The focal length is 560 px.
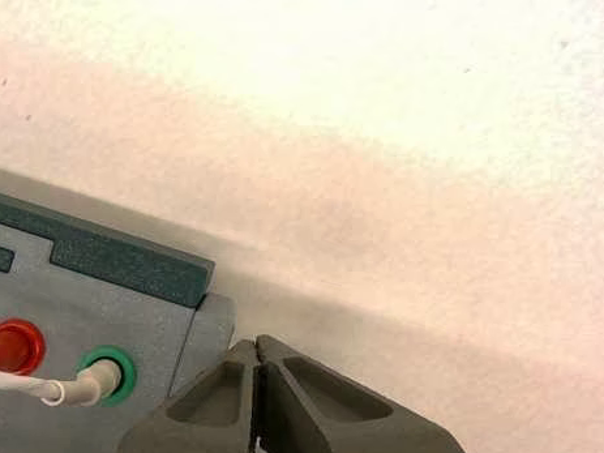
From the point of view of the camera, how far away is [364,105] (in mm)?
226

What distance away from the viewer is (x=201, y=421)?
0.085 meters

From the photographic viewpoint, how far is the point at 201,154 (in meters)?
0.217

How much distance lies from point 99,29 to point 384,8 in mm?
112

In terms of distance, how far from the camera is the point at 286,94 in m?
0.222

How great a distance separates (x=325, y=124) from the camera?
22.4 cm

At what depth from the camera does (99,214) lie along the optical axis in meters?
0.210

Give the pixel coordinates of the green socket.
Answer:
[128,375]

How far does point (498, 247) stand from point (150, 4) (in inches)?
6.56

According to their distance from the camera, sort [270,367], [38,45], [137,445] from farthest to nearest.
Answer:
1. [38,45]
2. [270,367]
3. [137,445]

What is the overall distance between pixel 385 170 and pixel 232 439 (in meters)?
0.162

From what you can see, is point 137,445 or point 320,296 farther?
point 320,296

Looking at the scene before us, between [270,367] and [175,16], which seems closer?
[270,367]

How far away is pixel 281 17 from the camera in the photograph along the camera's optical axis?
0.224 meters

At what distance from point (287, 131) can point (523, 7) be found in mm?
104

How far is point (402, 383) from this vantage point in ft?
0.730

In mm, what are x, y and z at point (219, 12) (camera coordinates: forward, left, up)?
(220, 33, 84)

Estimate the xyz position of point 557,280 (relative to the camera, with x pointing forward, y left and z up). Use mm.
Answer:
(233, -99, -22)
